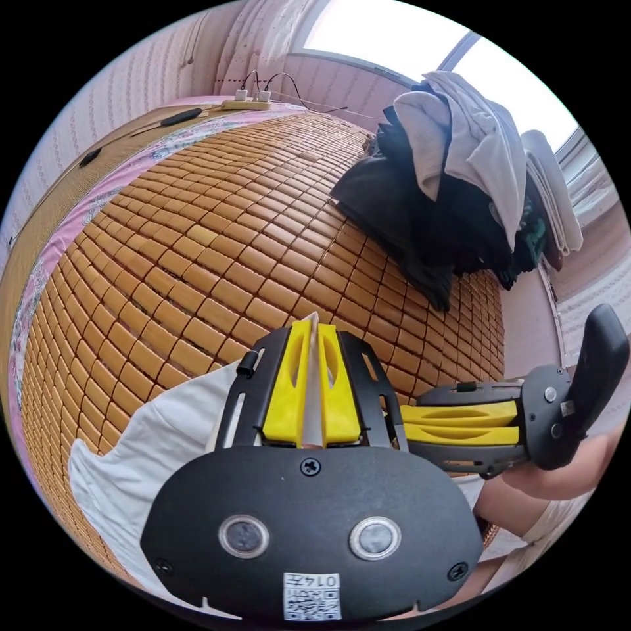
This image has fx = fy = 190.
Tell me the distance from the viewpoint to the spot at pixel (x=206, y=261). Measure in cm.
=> 17.8 centimeters
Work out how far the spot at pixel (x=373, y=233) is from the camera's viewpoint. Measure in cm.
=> 25.0 centimeters
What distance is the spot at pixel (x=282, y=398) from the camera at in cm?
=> 7.2 centimeters
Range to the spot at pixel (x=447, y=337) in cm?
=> 24.5 centimeters
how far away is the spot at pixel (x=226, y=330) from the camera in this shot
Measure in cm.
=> 16.4 centimeters
